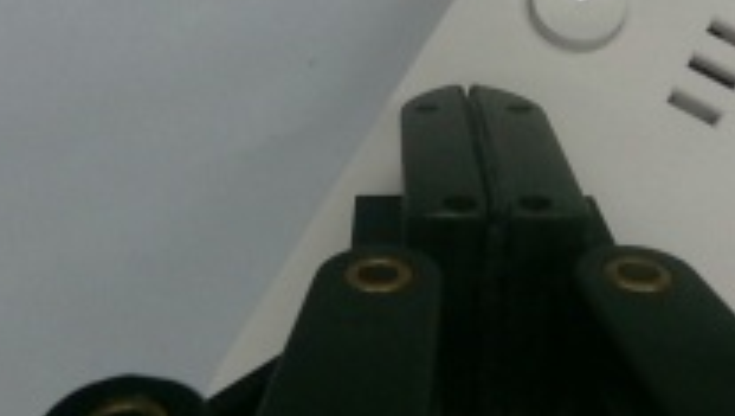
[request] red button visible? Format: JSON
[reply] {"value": false}
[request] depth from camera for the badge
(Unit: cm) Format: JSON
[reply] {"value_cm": null}
[request] From where the camera stands, is the point at (285,69) or the point at (591,261) closer? Format: JSON
[reply] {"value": "point at (591,261)"}
[request] What is the direct line distance between the point at (665,94) and the point at (704,232) in cm? Format: JSON
[reply] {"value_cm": 2.1}
[request] Find a round button and give the pixel. Format: JSON
[reply] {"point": [580, 1]}
